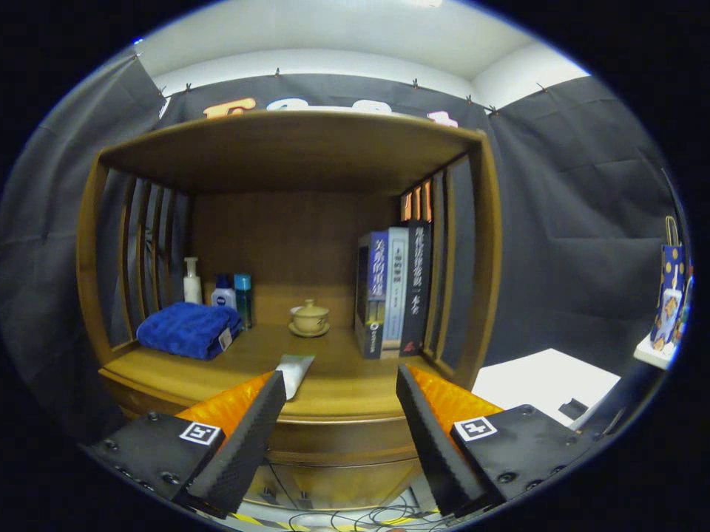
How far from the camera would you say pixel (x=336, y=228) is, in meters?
0.59m
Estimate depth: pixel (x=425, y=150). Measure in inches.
12in
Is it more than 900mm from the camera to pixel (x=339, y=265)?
no
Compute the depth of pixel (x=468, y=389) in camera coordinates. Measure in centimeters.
24cm
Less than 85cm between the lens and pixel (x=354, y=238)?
yes
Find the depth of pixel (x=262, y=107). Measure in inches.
31in
